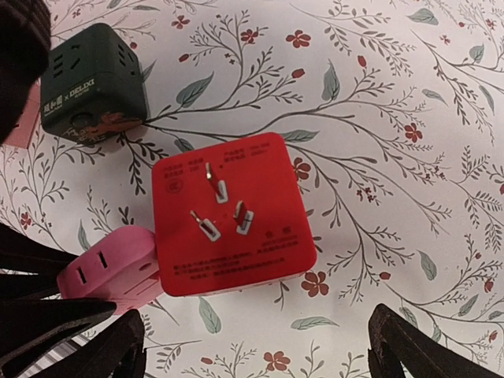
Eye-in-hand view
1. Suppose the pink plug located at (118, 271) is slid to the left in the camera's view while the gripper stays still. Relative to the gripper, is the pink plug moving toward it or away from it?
away from it
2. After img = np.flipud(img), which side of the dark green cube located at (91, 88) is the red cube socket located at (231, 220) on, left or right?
right
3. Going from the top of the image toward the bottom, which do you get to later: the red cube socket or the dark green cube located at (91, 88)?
the red cube socket
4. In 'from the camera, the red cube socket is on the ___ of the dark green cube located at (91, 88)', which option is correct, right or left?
right
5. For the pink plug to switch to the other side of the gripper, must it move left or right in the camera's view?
right
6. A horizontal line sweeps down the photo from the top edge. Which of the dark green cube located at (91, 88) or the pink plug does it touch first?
the dark green cube
